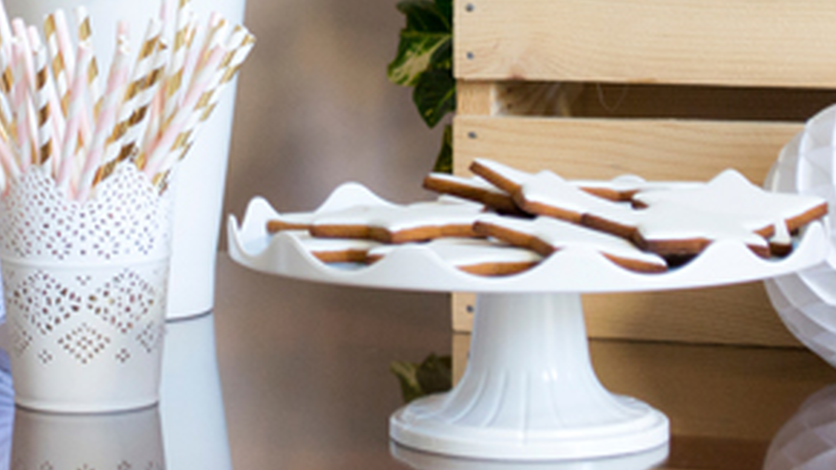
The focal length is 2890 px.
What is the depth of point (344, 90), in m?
2.098
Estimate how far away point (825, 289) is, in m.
1.446
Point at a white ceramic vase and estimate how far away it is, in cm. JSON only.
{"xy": [136, 7], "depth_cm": 160.6}
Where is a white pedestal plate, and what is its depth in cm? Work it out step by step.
Position in the image: (514, 335)
Edge pixels: (232, 255), (820, 260)
Apparent size = √((820 − 232)² + (260 − 255)²) = 588 px
Physical size ≈ 27.6 cm
Distance = focal length × physical size / apparent size = 2890 × 27.6 / 588 = 135.7 cm
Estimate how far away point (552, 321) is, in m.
1.357
